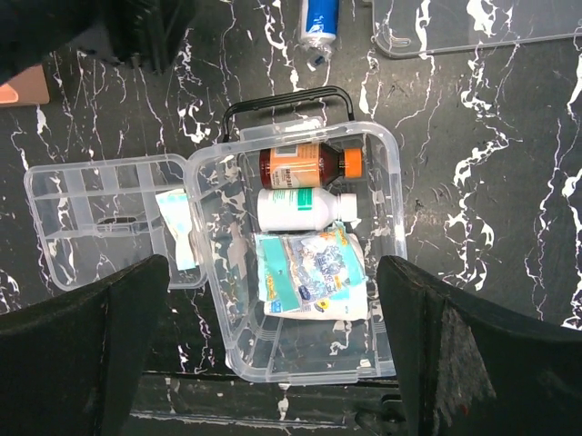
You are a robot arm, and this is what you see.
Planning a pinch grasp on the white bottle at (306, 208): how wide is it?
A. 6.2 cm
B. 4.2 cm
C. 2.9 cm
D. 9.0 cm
B.
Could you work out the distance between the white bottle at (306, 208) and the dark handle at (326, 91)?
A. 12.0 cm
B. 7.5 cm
A.
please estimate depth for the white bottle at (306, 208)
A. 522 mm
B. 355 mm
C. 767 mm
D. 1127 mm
B.
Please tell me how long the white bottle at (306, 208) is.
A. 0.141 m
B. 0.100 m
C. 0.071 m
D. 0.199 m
B.
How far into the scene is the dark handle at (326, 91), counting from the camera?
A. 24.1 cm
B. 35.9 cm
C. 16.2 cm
B.
